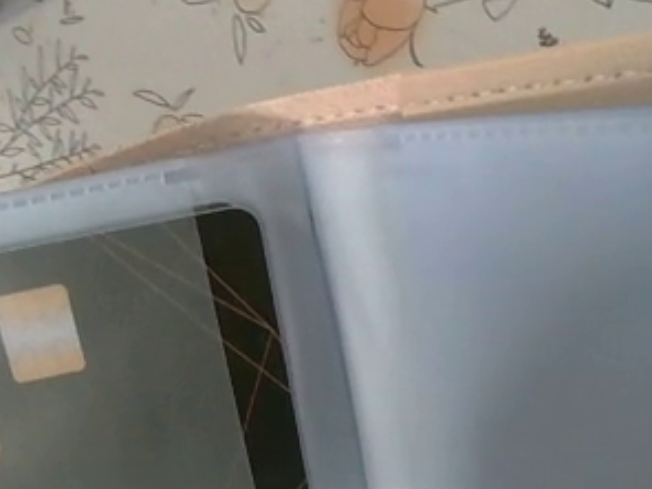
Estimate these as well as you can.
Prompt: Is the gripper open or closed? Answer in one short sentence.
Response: No gripper can be seen in the photo, so I can't tell.

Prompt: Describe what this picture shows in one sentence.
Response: A close-up of an open holder with clear plastic pockets and a stitched peach edge, with a dark card with a chip in the left side, lying on a pale surface printed with plant drawings.

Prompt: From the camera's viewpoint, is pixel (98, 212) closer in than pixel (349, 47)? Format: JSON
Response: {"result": true}

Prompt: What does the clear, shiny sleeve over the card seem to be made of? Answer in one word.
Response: Plastic

